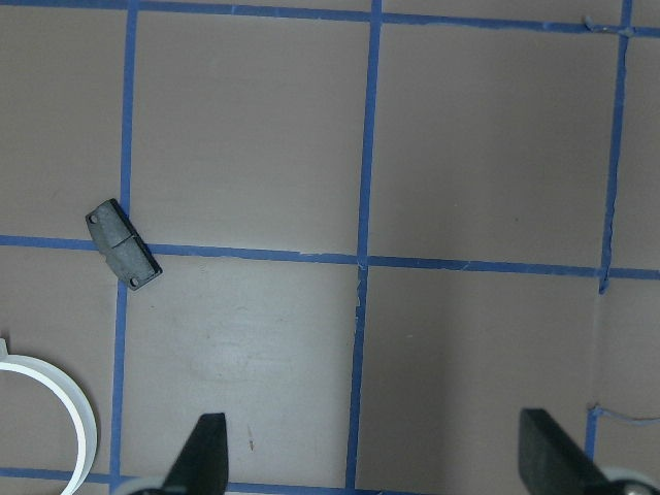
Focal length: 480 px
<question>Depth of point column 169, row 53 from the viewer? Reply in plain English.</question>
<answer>Roughly 47.3 cm.</answer>
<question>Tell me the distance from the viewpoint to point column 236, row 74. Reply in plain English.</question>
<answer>Its depth is about 47.3 cm.</answer>
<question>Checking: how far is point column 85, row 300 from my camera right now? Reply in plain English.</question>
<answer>48.3 cm or so.</answer>
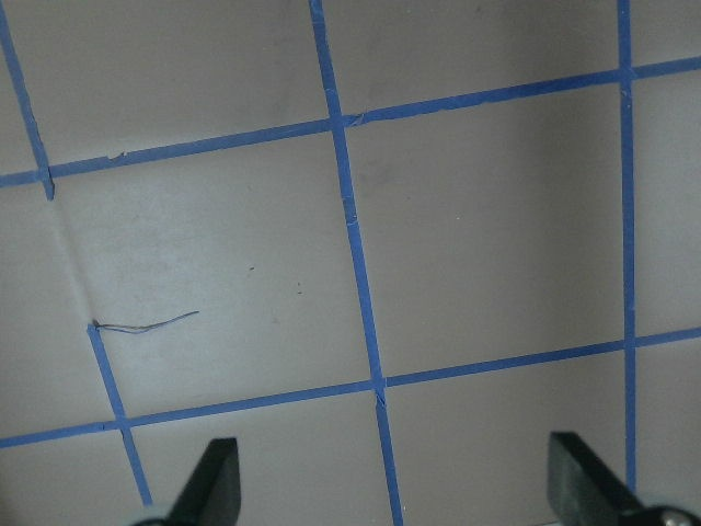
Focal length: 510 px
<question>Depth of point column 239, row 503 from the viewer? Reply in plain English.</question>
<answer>Roughly 14.6 cm.</answer>
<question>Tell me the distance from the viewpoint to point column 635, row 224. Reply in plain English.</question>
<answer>Its depth is about 44.7 cm.</answer>
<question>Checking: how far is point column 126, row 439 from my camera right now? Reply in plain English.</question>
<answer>49.2 cm or so.</answer>
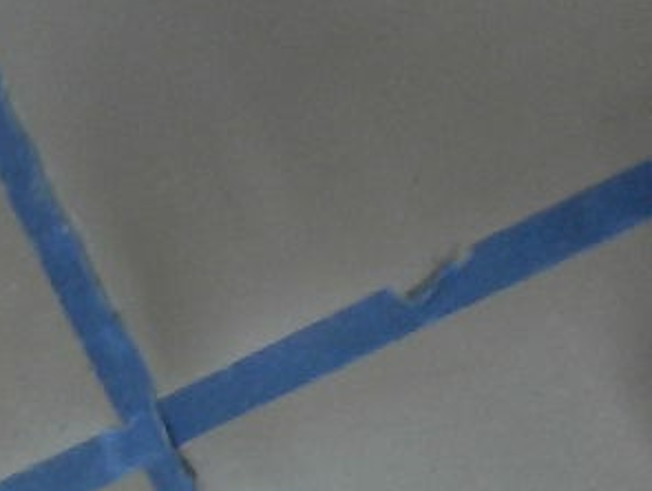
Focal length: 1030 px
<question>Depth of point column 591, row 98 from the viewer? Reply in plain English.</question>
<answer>Roughly 19.2 cm.</answer>
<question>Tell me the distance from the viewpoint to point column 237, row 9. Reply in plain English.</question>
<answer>Its depth is about 19.5 cm.</answer>
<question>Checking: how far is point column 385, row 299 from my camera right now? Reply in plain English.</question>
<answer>19.8 cm or so.</answer>
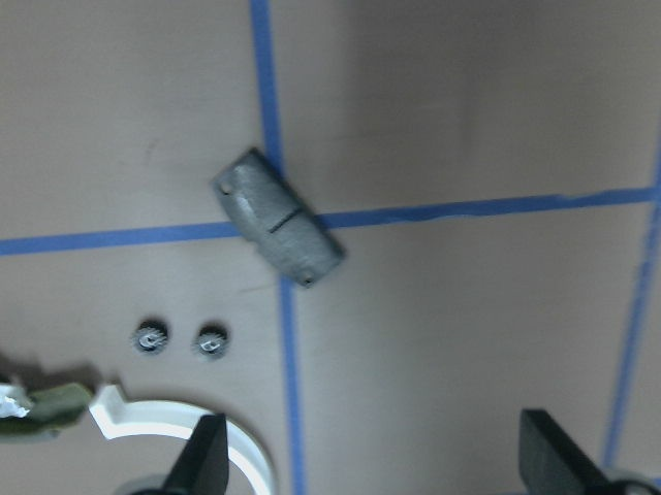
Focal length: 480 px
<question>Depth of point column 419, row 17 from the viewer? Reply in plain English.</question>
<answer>Roughly 26.1 cm.</answer>
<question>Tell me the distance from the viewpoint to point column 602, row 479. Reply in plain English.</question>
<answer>Its depth is about 11.1 cm.</answer>
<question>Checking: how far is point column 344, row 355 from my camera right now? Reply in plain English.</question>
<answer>32.8 cm or so.</answer>
